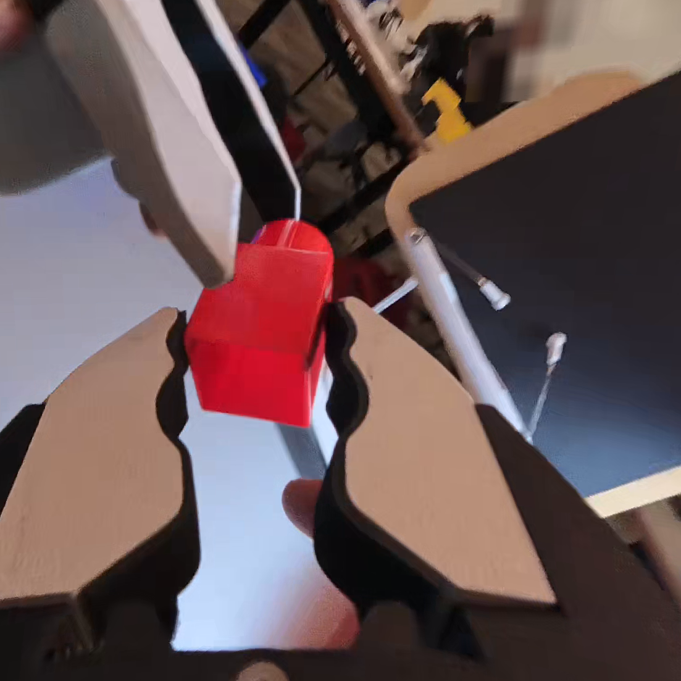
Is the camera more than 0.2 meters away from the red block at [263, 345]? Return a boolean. False
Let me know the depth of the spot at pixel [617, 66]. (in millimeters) About 4104 millimeters.
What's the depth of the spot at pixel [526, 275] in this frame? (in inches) About 18.0 inches.
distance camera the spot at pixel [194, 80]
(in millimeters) About 100 millimeters.
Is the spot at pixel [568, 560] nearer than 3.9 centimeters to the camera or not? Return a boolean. False
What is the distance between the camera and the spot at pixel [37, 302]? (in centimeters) About 29.6 centimeters.
